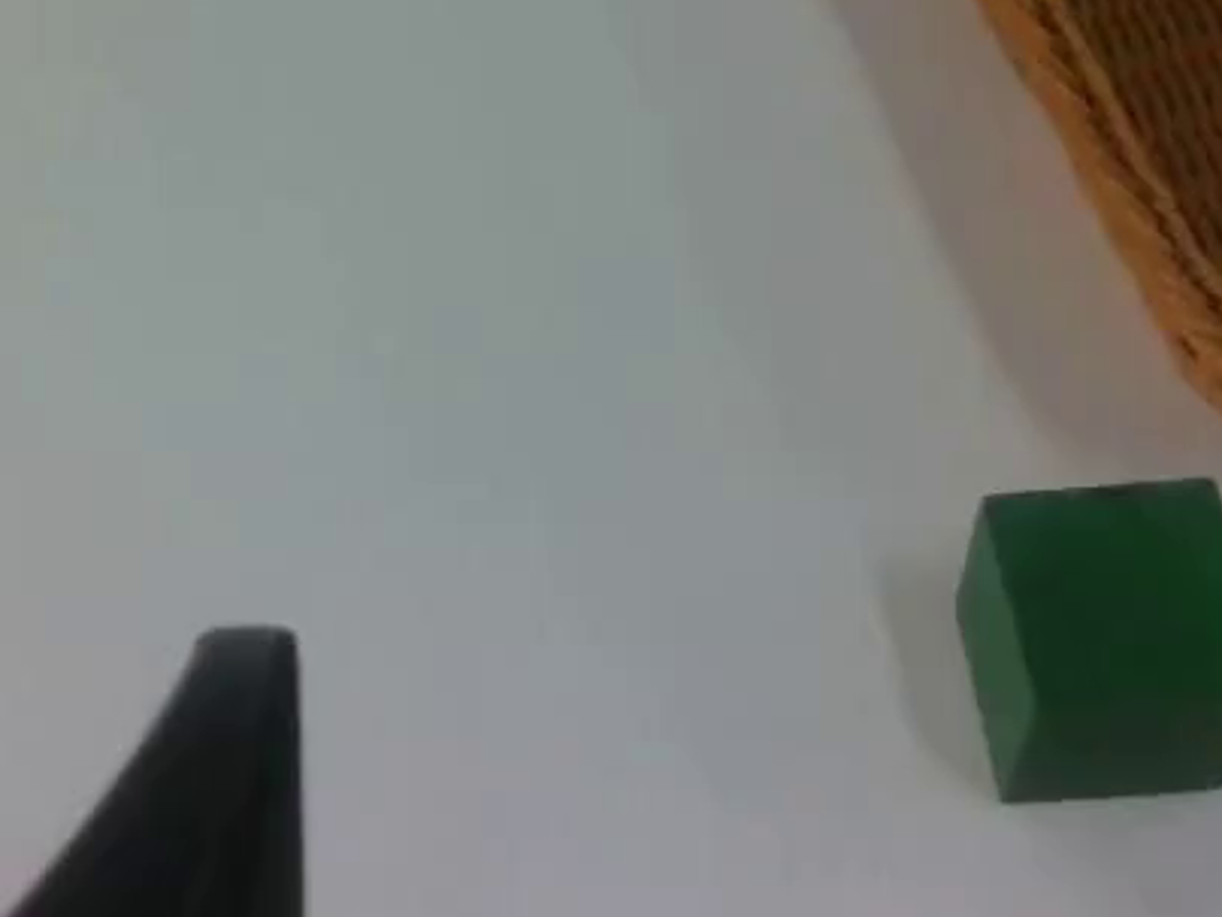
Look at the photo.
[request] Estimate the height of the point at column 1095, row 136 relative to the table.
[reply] 64 mm
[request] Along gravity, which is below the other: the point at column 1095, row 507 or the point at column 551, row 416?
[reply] the point at column 551, row 416
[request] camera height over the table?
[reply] 404 mm
